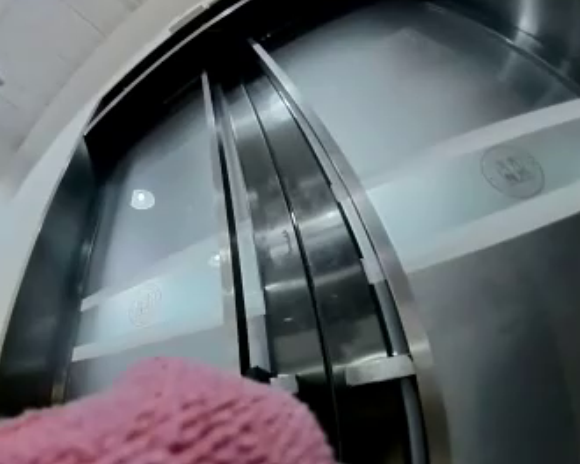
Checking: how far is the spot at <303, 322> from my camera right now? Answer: Approximately 0.445 m.
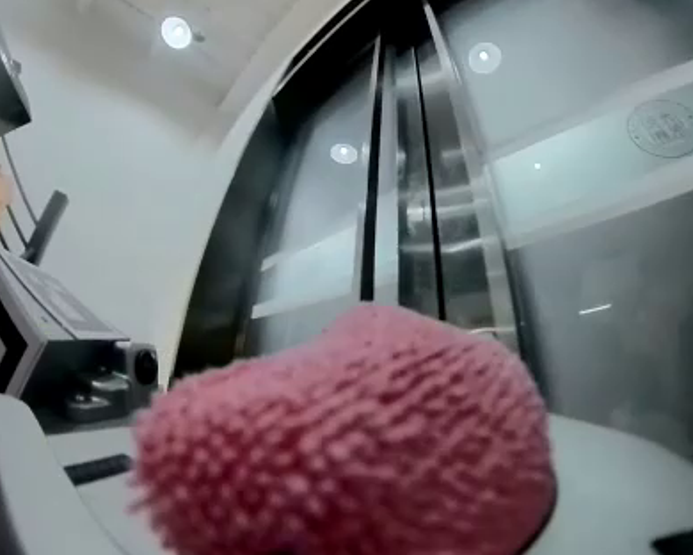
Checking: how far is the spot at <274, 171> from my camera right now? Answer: Approximately 1.364 m.
